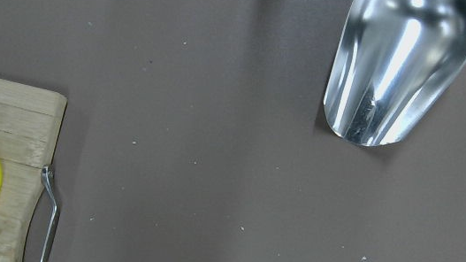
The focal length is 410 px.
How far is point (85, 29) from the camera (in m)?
0.357
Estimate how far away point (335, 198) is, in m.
0.341
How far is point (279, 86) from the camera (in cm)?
34.7
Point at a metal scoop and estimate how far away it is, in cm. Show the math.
Location: (411, 33)
Endpoints: (341, 39), (457, 73)
Apparent size = sqrt((457 - 341)^2 + (73 - 39)^2) = 121 px
Physical size ≈ 9.3 cm
Depth = focal length * physical size / apparent size = 410 * 9.3 / 121 = 31.5 cm
